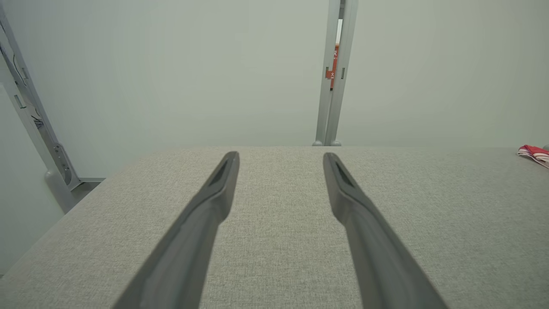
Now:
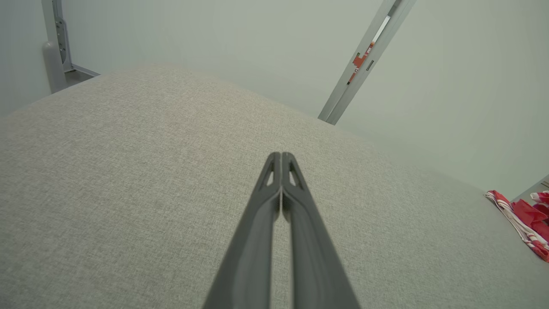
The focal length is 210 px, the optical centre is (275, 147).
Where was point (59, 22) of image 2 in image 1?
[56, 147]
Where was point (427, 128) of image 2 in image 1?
[427, 105]
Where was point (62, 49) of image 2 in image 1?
[66, 168]
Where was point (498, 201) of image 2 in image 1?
[535, 155]
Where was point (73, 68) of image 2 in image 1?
[81, 182]
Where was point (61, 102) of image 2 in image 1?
[55, 239]
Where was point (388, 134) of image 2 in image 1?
[392, 126]
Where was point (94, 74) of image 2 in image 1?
[100, 181]
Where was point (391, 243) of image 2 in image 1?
[431, 270]
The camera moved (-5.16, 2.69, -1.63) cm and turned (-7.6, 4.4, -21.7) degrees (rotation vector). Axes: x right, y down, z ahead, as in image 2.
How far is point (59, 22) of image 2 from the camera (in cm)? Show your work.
Same point in image 1: (56, 147)
Lens distortion: too large to triangulate
Estimated depth ≈ 68.6 cm
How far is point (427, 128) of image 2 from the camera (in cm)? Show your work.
Same point in image 1: (427, 105)
Lens distortion: small
Corrected for the turn = (427, 105) rotated by (7.6, -4.4, 21.7) degrees = (416, 134)
Parallax in x = 416 - 427 = -11 px
Pixels from centre = 416 - 275 = 141 px
Depth = (focal length * move right - pixels from centre * move ahead) / parallax = (210 * (-5.16) - 141 * (-1.63)) / (-11) = (-1083.6 - (-229.83)) / (-11) = -853.77 / (-11) = 77.6 cm
